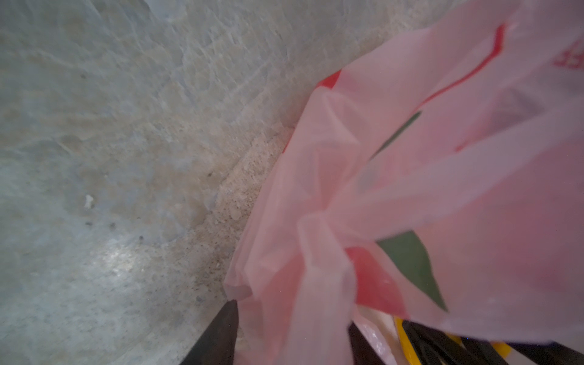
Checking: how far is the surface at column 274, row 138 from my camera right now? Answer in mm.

100 mm from the camera.

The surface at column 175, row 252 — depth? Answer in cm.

Somewhere near 9.3 cm.

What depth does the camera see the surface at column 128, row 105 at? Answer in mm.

About 80 mm.

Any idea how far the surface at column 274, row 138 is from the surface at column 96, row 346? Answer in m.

Around 0.116 m.

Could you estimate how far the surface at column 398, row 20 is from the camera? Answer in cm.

Estimated at 11.2 cm.

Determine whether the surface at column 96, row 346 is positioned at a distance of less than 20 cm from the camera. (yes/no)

Yes

